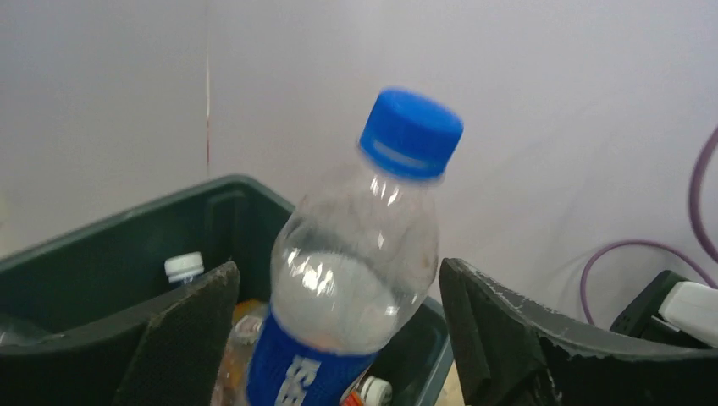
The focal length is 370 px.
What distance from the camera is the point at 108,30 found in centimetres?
49.0

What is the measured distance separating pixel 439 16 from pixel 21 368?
1.702 feet

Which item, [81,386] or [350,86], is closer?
[81,386]

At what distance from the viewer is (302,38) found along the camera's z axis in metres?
0.567

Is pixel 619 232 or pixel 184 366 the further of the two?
pixel 619 232

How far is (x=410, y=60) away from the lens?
1.681 feet

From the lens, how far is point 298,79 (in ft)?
1.979

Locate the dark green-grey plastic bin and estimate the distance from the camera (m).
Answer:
[118,233], 0.295 m

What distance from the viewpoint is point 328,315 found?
13.0 cm

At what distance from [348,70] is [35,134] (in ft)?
1.398

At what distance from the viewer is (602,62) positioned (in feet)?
1.368

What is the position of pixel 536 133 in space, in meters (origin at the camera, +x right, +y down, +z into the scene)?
(0.231, -0.095, 0.486)

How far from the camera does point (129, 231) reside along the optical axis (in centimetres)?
30.2

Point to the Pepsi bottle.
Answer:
(356, 255)

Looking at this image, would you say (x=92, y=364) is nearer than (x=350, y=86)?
Yes

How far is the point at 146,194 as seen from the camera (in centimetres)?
67.4

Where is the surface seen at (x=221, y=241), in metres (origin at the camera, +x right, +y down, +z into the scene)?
(-0.152, 0.039, 0.389)

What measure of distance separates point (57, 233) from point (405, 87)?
1.867ft

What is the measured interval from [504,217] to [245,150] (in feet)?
1.646
